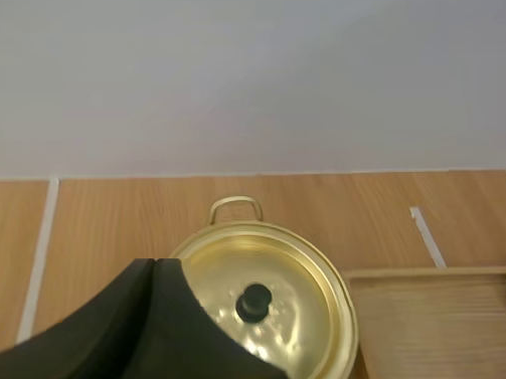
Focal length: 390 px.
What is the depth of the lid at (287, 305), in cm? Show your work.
Actual size ~ 16.6 cm
Edge pixels: (207, 228), (351, 368)
Size in the image = sqrt((351 - 207)**2 + (368 - 228)**2) = 201 px
Depth = focal length * actual size / size in the image = 390 * 16.6 / 201 = 32.2 cm
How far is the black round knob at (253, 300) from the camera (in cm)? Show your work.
Actual size ~ 3.3 cm
Edge pixels: (248, 322), (258, 283)
Size in the image = sqrt((258 - 248)**2 + (322 - 283)**2) = 40 px
Depth = focal length * actual size / size in the image = 390 * 3.3 / 40 = 32.2 cm
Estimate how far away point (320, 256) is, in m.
0.359
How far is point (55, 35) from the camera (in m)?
0.341
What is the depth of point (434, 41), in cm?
36.7
